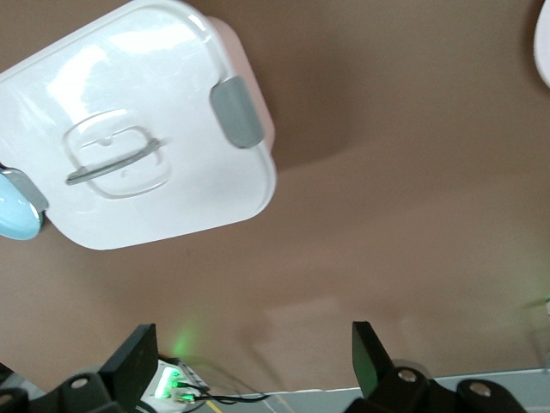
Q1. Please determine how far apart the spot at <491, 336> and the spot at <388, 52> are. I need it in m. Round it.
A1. About 0.57 m

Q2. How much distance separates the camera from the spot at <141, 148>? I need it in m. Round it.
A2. About 0.36 m

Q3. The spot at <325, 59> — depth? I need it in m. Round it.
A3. About 0.42 m

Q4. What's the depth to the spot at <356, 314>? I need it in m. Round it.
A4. About 0.67 m

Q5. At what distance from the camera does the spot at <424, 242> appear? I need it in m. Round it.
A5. About 0.54 m

